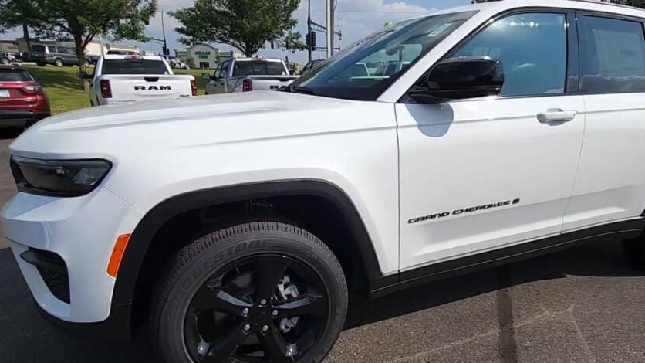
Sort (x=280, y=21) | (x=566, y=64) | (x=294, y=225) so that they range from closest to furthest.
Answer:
(x=294, y=225) → (x=566, y=64) → (x=280, y=21)

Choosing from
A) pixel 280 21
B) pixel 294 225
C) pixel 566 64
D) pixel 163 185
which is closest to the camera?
pixel 163 185

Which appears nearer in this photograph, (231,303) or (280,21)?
(231,303)

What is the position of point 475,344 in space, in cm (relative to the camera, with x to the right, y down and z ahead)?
(86, 91, 260)

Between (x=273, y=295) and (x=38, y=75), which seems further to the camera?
(x=38, y=75)

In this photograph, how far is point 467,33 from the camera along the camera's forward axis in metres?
2.54

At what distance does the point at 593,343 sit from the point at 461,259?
908mm

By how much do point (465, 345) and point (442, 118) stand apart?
4.16 ft

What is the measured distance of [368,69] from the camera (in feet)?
9.06

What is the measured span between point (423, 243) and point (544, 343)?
95cm

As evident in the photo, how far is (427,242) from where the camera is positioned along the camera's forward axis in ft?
8.09

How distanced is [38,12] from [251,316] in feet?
85.5

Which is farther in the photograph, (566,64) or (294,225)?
(566,64)

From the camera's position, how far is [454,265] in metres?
2.58

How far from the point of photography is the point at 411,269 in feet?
8.09

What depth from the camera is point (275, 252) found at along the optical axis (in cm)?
210

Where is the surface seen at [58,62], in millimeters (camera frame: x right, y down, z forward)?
(-24120, -10876, 46987)

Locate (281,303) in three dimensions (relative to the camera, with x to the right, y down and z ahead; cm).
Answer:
(-18, 56, 221)

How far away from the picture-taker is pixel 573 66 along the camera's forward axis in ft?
9.27

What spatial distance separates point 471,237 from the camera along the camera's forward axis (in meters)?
2.58

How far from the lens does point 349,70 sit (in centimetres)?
287

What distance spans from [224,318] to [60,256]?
71 cm

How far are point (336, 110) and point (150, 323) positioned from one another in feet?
4.00
